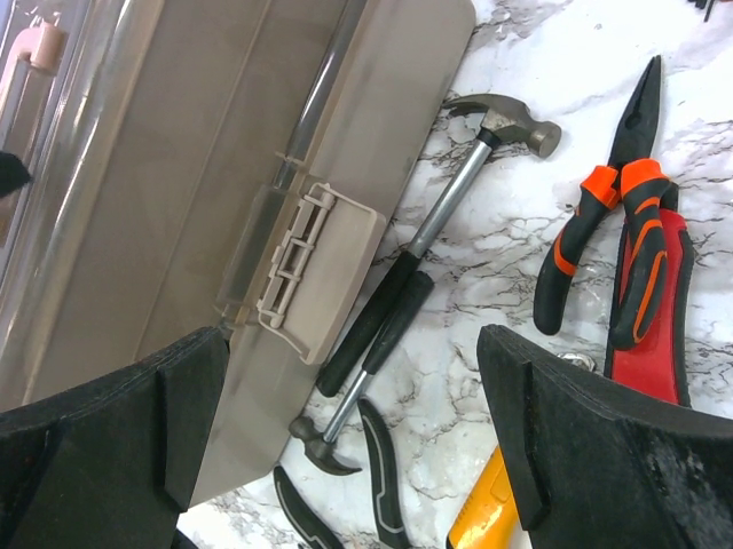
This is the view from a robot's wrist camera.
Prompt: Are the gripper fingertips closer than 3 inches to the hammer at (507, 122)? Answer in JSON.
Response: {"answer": false}

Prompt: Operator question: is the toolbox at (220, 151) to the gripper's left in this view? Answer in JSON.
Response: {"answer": true}

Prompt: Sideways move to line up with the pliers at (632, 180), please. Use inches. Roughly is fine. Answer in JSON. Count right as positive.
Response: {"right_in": 5}

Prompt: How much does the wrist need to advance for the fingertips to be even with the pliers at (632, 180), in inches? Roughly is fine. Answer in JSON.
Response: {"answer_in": 4}

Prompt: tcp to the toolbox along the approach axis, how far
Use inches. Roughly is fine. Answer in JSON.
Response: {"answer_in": 5}

